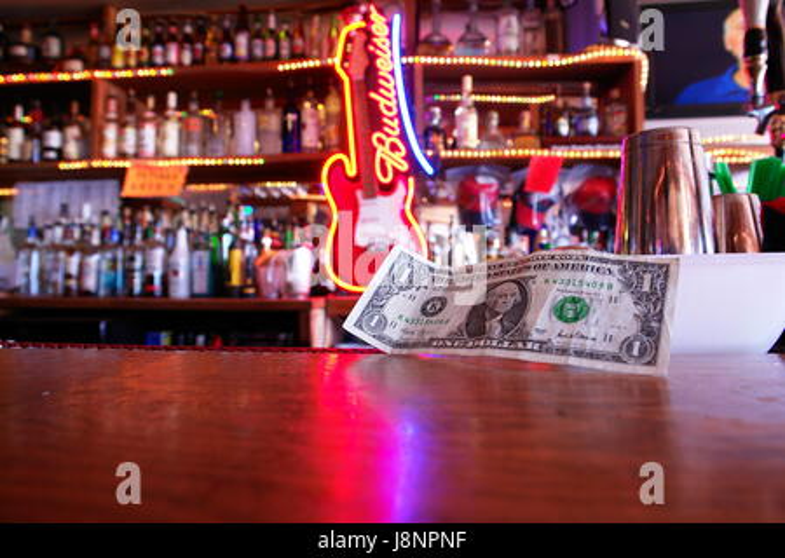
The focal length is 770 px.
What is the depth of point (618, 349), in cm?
57.4
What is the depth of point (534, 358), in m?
0.589
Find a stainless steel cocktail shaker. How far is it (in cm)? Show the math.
Location: (663, 194)
Endpoints: (663, 128), (663, 253)
Apparent size = 253 − 128 = 125 px
Actual size ≈ 11.5 cm
Distance from the camera = focal length × actual size / apparent size = 770 × 11.5 / 125 = 70.8 cm
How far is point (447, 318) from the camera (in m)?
0.643
